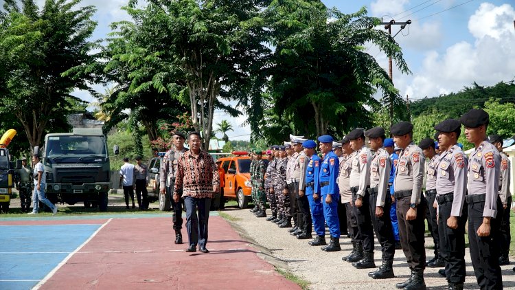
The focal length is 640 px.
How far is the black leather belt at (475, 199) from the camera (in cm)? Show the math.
Edges: (465, 200), (485, 198)
Actual span ≈ 19.7 cm
Apparent span = √((485 − 465)² + (200 − 198)²) = 20 px
Depth = focal length × actual span / apparent span = 640 × 19.7 / 20 = 630.4 cm
